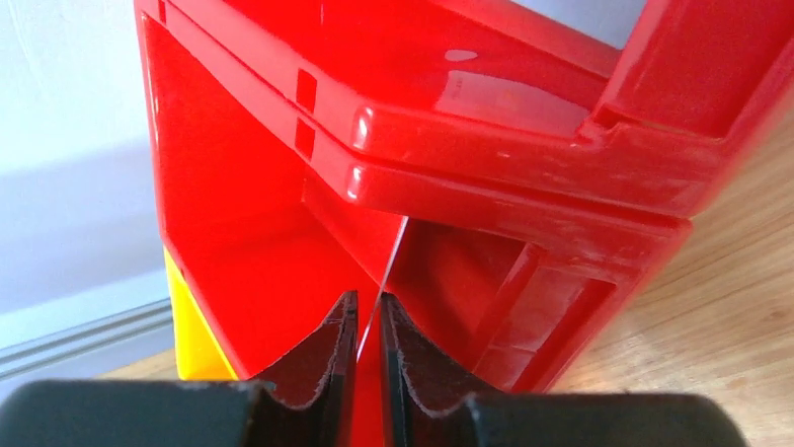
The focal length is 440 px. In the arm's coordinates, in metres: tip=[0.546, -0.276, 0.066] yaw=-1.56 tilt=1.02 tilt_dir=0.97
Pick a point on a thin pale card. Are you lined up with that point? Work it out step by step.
Thin pale card: at (395, 254)
Where the gripper would land if lowered straight down: (442, 273)
Error right in the image ≈ -0.025 m
Error up in the image ≈ -0.001 m
Image right, in the arm's axes = (cos(yaw), sin(yaw)) = (cos(-1.56), sin(-1.56)) = (0.011, -1.000)
Image up, in the arm's axes = (-sin(yaw), cos(yaw)) = (1.000, 0.011)
Move = error right × image right + error up × image up = -0.025 × (0.011, -1.000) + (-0.001) × (1.000, 0.011) = (-0.001, 0.025) m
Goal = tip + move = (0.546, -0.276) + (-0.001, 0.025) = (0.545, -0.251) m
Length of the move = √((-0.001)² + 0.025²) = 0.025 m
Lined up (within 0.02 m)? 0.025 ≥ 0.02, so no
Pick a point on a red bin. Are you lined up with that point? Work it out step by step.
Red bin: at (502, 152)
Where the gripper would land if lowered straight down: (442, 273)
Error right in the image ≈ 0.062 m
Error up in the image ≈ 0.059 m
Image right, in the arm's axes = (cos(yaw), sin(yaw)) = (cos(-1.56), sin(-1.56)) = (0.011, -1.000)
Image up, in the arm's axes = (-sin(yaw), cos(yaw)) = (1.000, 0.011)
Move = error right × image right + error up × image up = 0.062 × (0.011, -1.000) + 0.059 × (1.000, 0.011) = (0.060, -0.061) m
Goal = tip + move = (0.546, -0.276) + (0.060, -0.061) = (0.606, -0.337) m
Length of the move = √(0.060² + (-0.061)²) = 0.086 m
Lined up (within 0.02 m)? 0.086 ≥ 0.02, so no
